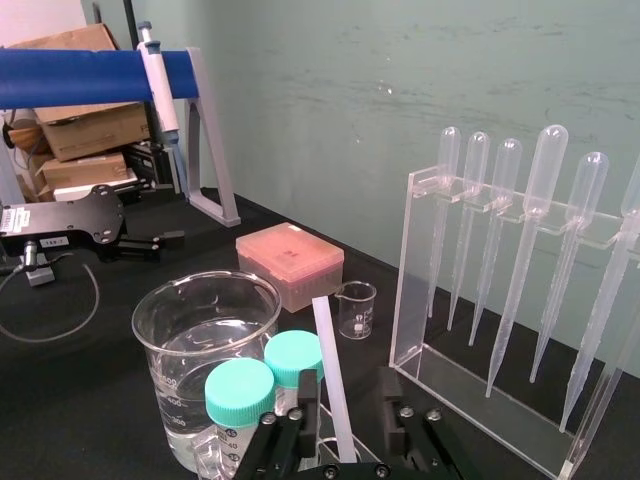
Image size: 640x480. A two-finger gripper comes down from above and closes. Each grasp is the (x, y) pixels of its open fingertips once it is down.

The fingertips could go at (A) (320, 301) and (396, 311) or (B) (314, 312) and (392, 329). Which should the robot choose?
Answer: A

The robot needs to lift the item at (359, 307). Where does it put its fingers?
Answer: [[325, 312], [384, 316]]

